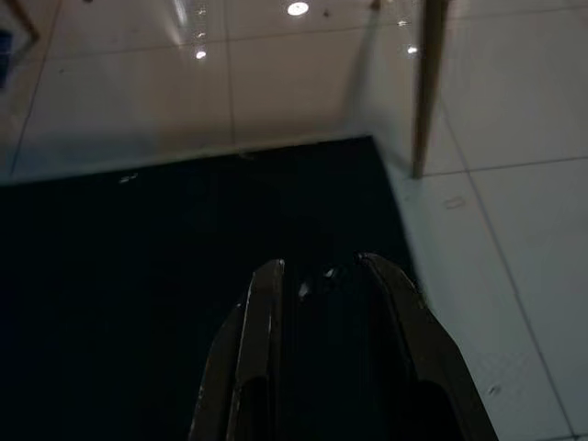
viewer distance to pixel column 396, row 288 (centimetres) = 9
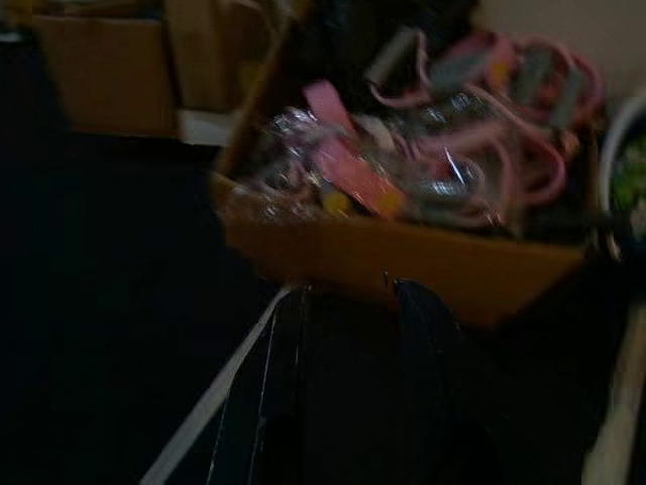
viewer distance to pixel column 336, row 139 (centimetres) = 53
